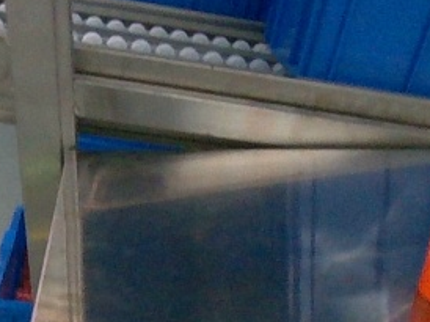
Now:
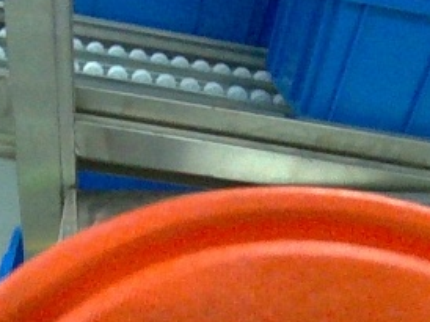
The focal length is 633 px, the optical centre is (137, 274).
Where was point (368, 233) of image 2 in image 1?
moved
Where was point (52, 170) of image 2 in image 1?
[52, 130]
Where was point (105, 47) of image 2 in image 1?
[104, 22]
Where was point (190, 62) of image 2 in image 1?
[189, 35]
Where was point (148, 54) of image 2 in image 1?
[147, 28]
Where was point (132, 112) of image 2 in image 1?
[131, 73]
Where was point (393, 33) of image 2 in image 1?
out of view
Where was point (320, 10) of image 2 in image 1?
out of view
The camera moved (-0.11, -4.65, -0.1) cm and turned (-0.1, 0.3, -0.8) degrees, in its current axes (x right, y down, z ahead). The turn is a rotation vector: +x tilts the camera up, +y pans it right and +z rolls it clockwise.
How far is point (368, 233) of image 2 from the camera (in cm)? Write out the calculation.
Same point in image 1: it moved, so can't triangulate
Estimated depth: about 8.1 cm
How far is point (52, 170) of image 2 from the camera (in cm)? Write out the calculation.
Same point in image 1: (52, 130)
Lens distortion: small
Corrected for the turn = (52, 130) rotated by (0.1, -0.3, 0.8) degrees = (51, 128)
Parallax in y = 128 - 170 = -42 px
Pixels from centre = 128 - 274 = -146 px
Depth = (focal length * move down - pixels from centre * move ahead) / parallax = (633 * (-4.65) - (-146) * (-0.1)) / (-42) = (-2943.45 - 14.6) / (-42) = -2958.05 / (-42) = 70.4 cm
